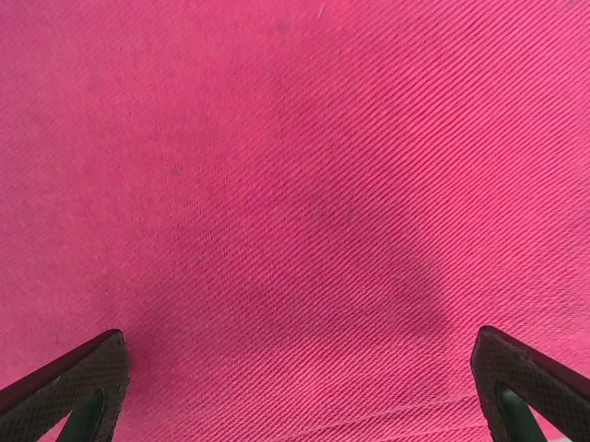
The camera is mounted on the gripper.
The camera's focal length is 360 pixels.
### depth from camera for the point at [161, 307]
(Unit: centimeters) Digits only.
11.8

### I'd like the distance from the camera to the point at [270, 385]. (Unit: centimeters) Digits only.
11.3

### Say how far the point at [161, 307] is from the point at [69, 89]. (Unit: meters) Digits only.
0.072

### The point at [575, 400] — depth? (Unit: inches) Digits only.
2.4

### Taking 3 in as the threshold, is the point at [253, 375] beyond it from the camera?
yes

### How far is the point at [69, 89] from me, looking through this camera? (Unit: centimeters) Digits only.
10.7

